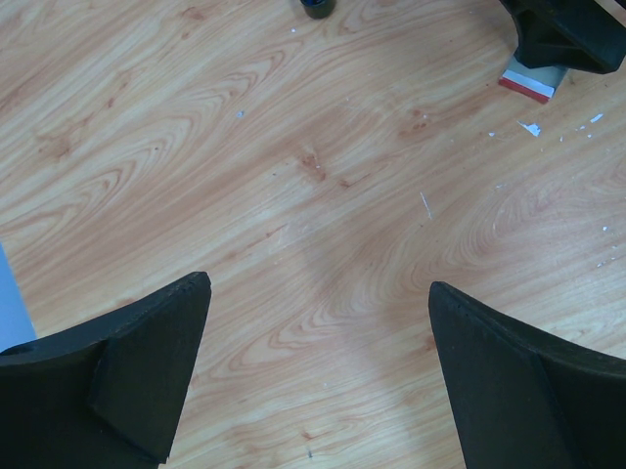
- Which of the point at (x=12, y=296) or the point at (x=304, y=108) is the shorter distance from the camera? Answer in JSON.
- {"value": "point at (x=304, y=108)"}
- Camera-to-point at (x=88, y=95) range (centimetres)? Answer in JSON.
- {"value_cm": 36.7}
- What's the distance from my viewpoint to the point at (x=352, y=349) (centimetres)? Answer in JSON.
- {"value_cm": 30.5}
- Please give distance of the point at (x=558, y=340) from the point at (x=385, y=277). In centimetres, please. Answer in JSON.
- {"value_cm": 21.2}
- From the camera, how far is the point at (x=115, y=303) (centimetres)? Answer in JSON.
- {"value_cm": 35.5}
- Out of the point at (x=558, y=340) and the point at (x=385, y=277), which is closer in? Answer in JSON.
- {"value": "point at (x=558, y=340)"}
